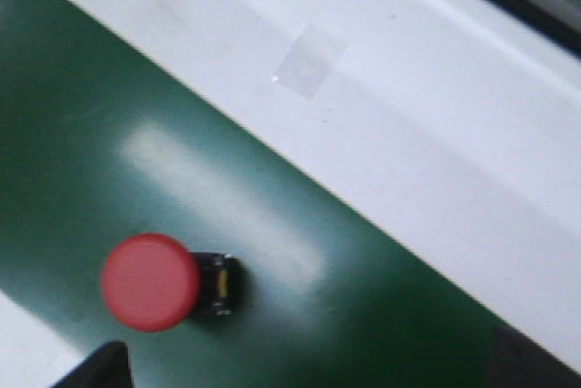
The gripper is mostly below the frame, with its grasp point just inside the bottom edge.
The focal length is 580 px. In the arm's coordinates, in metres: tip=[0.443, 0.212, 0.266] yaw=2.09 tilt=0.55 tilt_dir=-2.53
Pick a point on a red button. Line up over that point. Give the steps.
Red button: pixel (151, 275)
Where the gripper would land: (336, 351)
Offset right in the picture: about -0.058 m
Offset up in the picture: about 0.029 m
Picture right, in the arm's axes = (cos(yaw), sin(yaw)) = (cos(2.09), sin(2.09)) = (-0.496, 0.868)
Picture up, in the arm's axes = (-sin(yaw), cos(yaw)) = (-0.868, -0.496)
Move = offset right * picture right + offset up * picture up = -0.058 * (-0.496, 0.868) + 0.029 * (-0.868, -0.496) = (0.004, -0.065) m
New position = tip + move = (0.443, 0.212) + (0.004, -0.065) = (0.447, 0.147) m
Length of the move = sqrt(0.004^2 + (-0.065)^2) = 0.065 m
Lined up already (within 0.02 m)? 0.065 >= 0.02, so no
